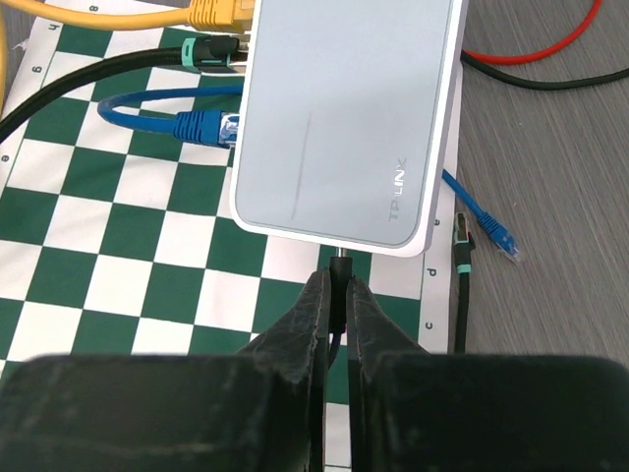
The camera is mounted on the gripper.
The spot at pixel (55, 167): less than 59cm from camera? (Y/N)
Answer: Y.
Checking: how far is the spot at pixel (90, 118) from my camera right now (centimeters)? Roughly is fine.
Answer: Approximately 32cm.
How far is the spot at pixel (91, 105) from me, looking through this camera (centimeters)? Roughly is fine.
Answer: Approximately 33cm.
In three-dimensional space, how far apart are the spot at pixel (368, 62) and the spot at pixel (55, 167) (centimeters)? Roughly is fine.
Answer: Approximately 27cm.
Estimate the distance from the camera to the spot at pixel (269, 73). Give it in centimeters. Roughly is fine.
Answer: Approximately 14cm.
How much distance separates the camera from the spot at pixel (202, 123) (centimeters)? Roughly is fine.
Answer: Approximately 16cm.
